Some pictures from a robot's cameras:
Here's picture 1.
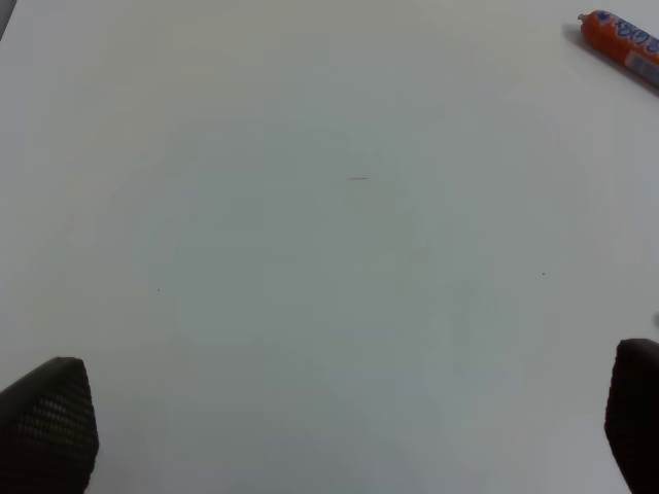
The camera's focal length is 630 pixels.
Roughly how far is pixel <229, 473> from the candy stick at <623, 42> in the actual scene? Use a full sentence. Pixel <229, 473> and the candy stick at <623, 42> sit about 44 cm from each other.
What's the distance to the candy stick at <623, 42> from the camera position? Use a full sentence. Along the camera's viewing axis, the candy stick at <623, 42> is 51 cm out.
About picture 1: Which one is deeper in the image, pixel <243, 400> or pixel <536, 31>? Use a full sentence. Looking at pixel <536, 31> and pixel <243, 400>, the one further back is pixel <536, 31>.
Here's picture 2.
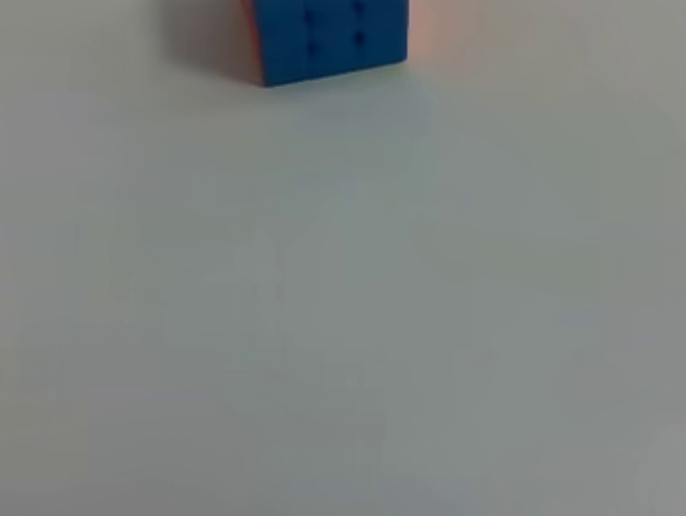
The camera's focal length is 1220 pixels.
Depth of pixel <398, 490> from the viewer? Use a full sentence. Relative to the camera, pixel <398, 490> sits at a depth of 37 cm.
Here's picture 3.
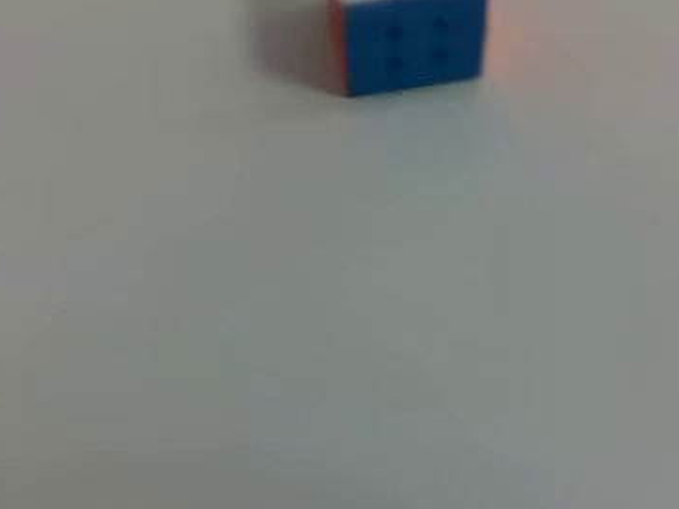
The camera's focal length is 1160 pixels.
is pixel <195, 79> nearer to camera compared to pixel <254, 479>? No.
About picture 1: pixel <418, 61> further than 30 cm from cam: Yes.
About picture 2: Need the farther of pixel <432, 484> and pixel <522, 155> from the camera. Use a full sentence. Given pixel <432, 484> and pixel <522, 155>, the farther one from the lens is pixel <522, 155>.
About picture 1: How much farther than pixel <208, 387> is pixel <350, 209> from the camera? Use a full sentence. The camera's distance to pixel <350, 209> is greater than its distance to pixel <208, 387> by 7 cm.
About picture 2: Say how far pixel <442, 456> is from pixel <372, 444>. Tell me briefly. Straight-line distance, pixel <442, 456> to pixel <372, 444>: 2 cm.
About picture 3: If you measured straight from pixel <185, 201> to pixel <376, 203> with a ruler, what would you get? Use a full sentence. In the real scene, pixel <185, 201> and pixel <376, 203> are separated by 7 cm, point to point.
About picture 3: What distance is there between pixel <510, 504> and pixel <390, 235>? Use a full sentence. distance from pixel <510, 504> to pixel <390, 235> is roughly 11 cm
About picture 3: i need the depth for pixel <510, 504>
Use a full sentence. The distance from the camera to pixel <510, 504> is 37 cm.
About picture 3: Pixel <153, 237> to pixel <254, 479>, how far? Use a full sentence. The 3D distance between pixel <153, 237> and pixel <254, 479> comes to 10 cm.
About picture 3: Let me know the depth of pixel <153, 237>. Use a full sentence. Pixel <153, 237> lies at roughly 43 cm from the camera.
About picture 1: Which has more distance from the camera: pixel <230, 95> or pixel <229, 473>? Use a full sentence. In terms of distance to the camera, between pixel <229, 473> and pixel <230, 95> the larger belongs to pixel <230, 95>.
